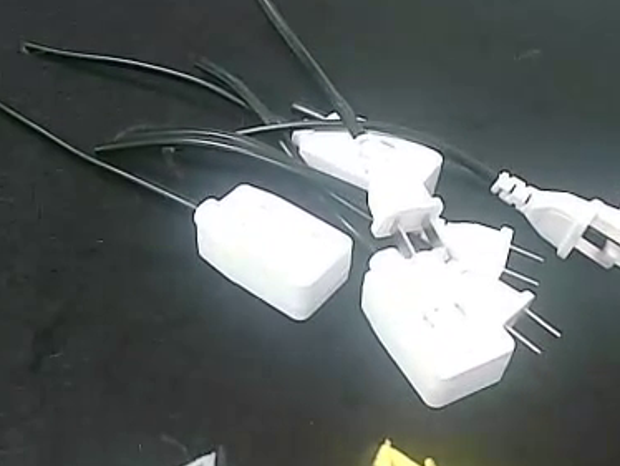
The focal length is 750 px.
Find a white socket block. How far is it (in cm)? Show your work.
Pixel: (257, 239)
Edge pixels: (200, 205), (338, 288)
Size in pixels = sqrt((338 - 200)^2 + (288 - 205)^2) = 161 px
Actual size ≈ 5.6 cm
Distance from the camera = focal length * actual size / size in pixels = 750 * 5.6 / 161 = 26.1 cm
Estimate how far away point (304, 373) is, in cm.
24.6
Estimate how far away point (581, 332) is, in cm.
26.6
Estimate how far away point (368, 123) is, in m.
0.29
